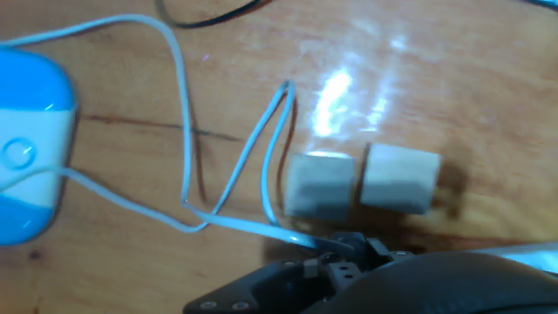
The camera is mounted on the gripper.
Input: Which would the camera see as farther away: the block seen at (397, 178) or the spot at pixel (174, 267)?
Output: spot at pixel (174, 267)
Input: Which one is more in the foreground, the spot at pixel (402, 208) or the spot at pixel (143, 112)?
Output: spot at pixel (402, 208)
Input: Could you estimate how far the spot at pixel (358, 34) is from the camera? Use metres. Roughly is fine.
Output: 0.34
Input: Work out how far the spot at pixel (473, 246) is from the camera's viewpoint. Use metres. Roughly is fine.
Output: 0.34
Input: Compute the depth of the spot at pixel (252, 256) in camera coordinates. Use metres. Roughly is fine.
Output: 0.36
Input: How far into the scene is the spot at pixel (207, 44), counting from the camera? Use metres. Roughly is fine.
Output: 0.36
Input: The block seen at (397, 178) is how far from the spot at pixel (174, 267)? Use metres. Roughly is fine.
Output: 0.22
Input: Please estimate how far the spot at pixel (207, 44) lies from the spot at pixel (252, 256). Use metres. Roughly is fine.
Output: 0.20
